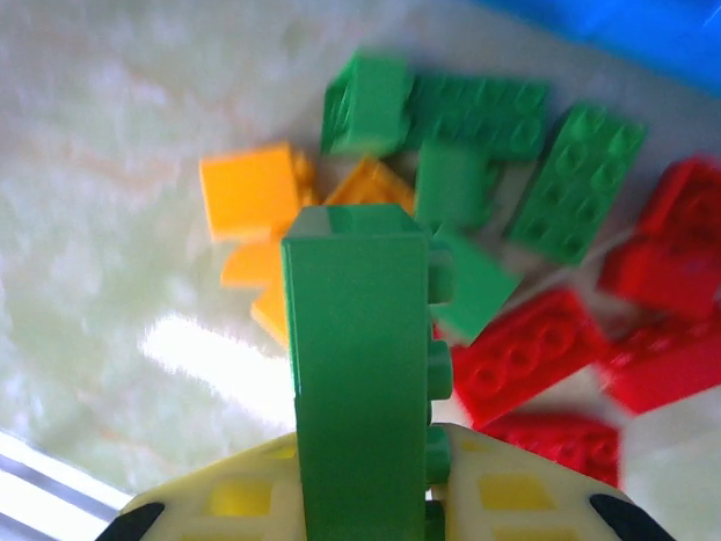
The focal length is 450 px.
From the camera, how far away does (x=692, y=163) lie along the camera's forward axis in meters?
0.177

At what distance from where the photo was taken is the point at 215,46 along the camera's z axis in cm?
21.6

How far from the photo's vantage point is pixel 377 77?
0.163 metres

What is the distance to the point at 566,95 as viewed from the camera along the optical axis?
202 millimetres

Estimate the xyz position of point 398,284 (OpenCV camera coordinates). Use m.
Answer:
(0.005, 0.002, 0.062)

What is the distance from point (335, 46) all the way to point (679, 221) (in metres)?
0.168

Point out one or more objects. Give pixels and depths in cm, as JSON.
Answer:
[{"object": "green lego", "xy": [358, 364], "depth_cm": 6.4}]

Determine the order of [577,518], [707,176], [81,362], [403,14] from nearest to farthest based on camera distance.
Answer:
[577,518]
[707,176]
[403,14]
[81,362]

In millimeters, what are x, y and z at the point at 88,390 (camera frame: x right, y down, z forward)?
(-139, 61, 230)

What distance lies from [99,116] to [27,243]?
75 mm

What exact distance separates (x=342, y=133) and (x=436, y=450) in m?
0.130

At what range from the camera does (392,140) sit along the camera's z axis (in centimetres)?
16.7

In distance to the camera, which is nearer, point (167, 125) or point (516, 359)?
point (516, 359)

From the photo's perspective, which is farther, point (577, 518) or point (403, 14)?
point (403, 14)

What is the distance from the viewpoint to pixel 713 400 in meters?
0.202

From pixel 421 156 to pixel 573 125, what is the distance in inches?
2.57

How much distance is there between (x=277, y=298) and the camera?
187 millimetres

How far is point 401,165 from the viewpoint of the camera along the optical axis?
208 millimetres
